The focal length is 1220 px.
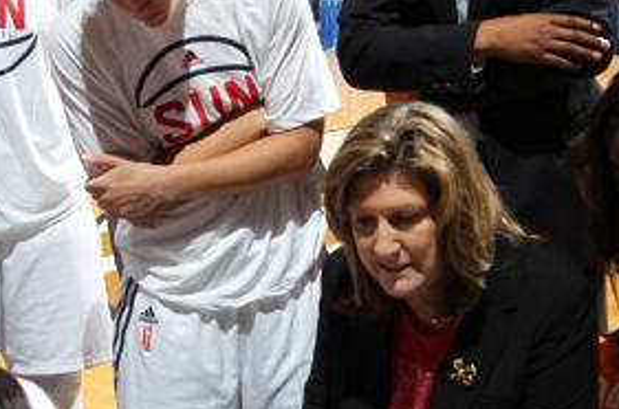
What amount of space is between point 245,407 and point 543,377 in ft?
2.68

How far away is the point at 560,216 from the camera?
2603mm

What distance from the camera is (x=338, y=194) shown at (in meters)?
2.27

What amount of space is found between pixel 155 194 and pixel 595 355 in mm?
983

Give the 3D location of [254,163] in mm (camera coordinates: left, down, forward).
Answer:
(119, -88, 2635)

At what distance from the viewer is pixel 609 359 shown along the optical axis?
8.39ft

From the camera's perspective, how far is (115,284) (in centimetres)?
643

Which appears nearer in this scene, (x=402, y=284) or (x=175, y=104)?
(x=402, y=284)

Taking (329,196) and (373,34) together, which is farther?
(373,34)

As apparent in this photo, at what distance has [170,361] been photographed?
2.71 meters

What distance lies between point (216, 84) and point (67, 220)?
621 millimetres

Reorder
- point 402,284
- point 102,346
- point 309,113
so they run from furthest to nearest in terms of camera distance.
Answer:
point 102,346, point 309,113, point 402,284

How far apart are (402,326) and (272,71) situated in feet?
2.22

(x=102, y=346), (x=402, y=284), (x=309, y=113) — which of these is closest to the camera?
(x=402, y=284)

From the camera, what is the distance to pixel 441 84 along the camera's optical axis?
260 centimetres

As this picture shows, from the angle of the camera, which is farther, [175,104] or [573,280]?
[175,104]

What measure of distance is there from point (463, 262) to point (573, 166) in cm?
38

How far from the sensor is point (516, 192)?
260cm

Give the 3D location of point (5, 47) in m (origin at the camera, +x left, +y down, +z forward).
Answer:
(0.73, -0.38, 2.94)

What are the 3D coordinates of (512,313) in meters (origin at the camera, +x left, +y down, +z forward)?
(-0.37, 0.20, 2.22)

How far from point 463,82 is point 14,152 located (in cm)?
111

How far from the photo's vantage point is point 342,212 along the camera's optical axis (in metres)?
2.29

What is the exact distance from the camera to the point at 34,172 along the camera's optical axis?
2972 millimetres
